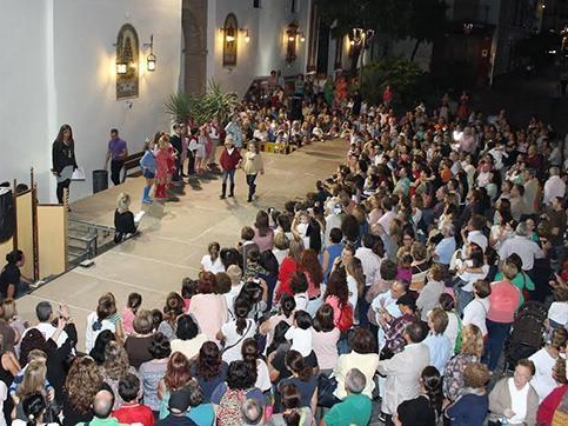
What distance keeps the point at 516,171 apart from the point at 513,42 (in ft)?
132

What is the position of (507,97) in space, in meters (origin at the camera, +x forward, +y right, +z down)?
(37.78, 11.14, -5.78)

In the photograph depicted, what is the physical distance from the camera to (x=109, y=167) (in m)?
16.8

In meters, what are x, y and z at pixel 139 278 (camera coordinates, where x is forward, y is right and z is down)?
(11.33, -2.22, 1.00)

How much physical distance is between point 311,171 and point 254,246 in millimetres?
9486

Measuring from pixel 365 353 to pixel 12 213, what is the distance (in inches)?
251

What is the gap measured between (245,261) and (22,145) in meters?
6.65

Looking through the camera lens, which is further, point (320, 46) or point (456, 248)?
point (320, 46)

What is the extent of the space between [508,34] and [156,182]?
39.1 meters

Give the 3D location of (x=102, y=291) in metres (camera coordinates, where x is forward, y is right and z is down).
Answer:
(10.79, -2.65, 1.14)

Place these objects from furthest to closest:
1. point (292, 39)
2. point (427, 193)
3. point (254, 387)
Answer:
1. point (292, 39)
2. point (427, 193)
3. point (254, 387)

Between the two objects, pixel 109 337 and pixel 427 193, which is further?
pixel 427 193

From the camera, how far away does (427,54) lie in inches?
1592

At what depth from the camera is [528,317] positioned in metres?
7.80

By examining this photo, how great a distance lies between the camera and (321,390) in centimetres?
637

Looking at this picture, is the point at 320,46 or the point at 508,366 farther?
the point at 320,46

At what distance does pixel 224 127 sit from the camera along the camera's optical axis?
1960 centimetres

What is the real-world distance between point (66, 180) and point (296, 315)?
9.11m

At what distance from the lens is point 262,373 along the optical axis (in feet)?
19.7

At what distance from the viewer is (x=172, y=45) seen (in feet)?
62.2

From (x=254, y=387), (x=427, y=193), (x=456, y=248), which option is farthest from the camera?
(x=427, y=193)

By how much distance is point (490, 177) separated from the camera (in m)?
13.4

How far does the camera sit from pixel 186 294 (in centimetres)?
759
